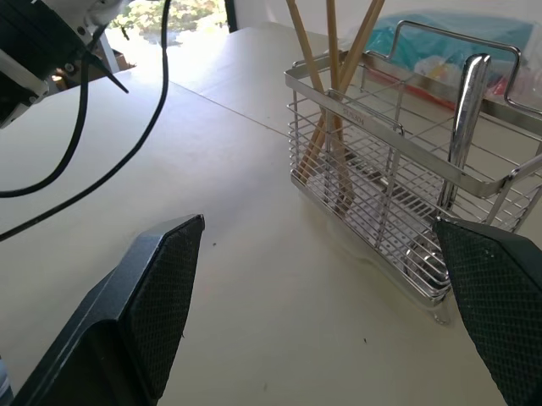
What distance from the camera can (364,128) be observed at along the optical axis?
230 mm

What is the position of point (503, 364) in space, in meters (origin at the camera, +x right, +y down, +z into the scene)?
(0.050, 0.034, 0.070)

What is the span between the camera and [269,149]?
0.471 m

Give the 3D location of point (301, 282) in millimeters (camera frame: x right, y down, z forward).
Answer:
(31, 73, 303)

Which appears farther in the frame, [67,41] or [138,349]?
[67,41]

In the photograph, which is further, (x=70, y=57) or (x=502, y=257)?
(x=70, y=57)

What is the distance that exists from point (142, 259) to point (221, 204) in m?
0.322

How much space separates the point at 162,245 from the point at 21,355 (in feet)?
0.968

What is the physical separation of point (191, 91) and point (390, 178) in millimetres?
494

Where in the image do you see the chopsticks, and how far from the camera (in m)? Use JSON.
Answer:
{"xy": [334, 59], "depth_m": 0.309}

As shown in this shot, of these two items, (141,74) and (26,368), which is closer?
(26,368)

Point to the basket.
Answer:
(373, 161)

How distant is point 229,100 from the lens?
59.4 cm

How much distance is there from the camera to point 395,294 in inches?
11.20

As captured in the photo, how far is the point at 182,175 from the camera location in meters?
0.437

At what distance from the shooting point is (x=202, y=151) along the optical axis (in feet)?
1.565

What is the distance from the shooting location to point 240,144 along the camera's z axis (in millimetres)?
487

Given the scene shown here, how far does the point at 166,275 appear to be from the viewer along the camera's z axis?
7.3cm

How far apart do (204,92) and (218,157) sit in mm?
221
